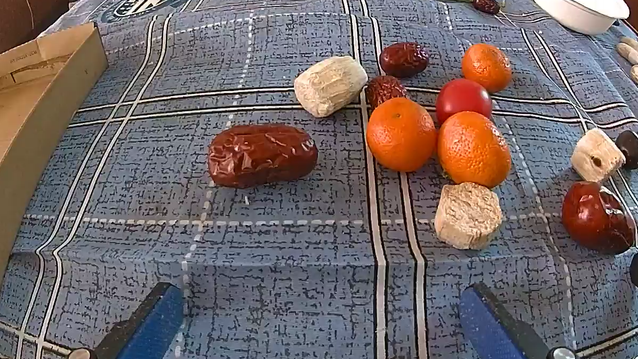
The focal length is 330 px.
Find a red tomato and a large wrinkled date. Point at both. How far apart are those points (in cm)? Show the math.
Red tomato: at (461, 94), depth ≈ 14.8 cm
Large wrinkled date: at (248, 154), depth ≈ 12.3 cm
Offset across the image ≈ 10.3 cm
Depth offset = 14.8 − 12.3 = 2.5 cm
Distance = √(offset across the image² + depth offset²) = √(10.3² + 2.5²) = 10.6 cm
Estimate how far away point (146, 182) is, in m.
0.144
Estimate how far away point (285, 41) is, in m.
0.206
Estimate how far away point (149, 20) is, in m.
0.215
